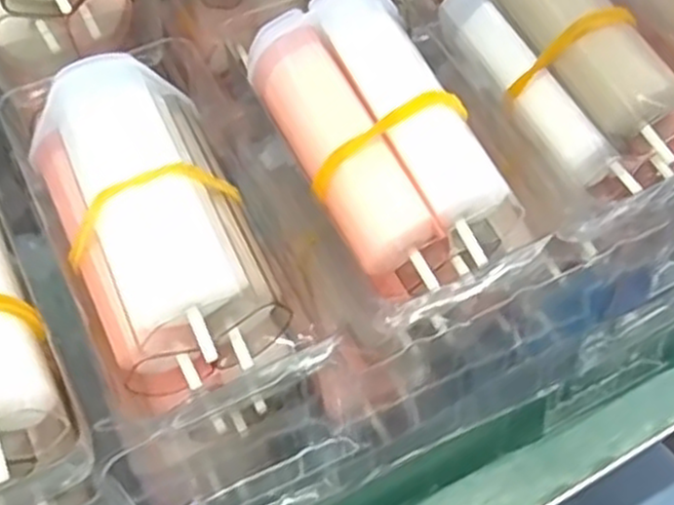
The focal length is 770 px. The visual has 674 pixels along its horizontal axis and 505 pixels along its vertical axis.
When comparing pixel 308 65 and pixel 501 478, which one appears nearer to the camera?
pixel 308 65

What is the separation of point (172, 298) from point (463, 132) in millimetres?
69

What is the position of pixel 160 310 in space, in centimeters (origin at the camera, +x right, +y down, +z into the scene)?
(-3.3, 1.1, 14.6)

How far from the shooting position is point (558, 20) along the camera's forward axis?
184 mm

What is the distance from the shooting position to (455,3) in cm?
19.8

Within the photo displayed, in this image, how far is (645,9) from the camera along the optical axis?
0.20m

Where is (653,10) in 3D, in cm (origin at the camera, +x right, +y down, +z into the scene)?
(8.3, -6.3, 20.2)

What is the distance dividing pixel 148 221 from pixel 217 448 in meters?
0.06

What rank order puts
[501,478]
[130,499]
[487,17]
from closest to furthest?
[130,499] → [487,17] → [501,478]

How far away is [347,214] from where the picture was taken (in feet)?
0.54

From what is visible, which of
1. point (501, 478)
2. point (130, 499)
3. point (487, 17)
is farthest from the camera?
point (501, 478)

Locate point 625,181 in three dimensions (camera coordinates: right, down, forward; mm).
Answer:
(67, -16, 179)

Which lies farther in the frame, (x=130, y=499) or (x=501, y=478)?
(x=501, y=478)

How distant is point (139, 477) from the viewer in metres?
0.17

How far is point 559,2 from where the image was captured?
184 mm

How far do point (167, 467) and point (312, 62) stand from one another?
0.10m

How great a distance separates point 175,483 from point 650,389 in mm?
154

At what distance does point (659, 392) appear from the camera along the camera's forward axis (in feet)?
0.80

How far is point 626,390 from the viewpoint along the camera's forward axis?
24.3 centimetres

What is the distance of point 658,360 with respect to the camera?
0.24 m

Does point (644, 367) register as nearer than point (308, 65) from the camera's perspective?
No
